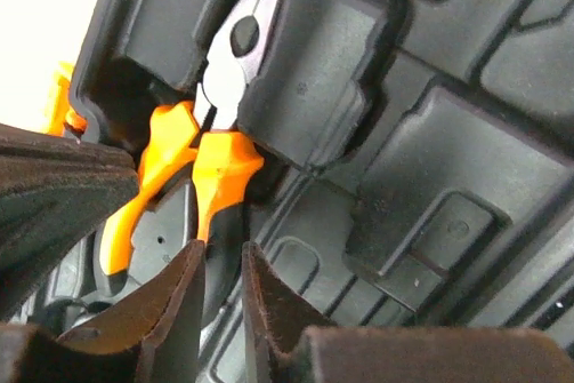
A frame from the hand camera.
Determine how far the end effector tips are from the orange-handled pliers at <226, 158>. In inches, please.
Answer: 1.3 inches
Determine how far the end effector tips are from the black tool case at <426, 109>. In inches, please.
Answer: 3.0 inches
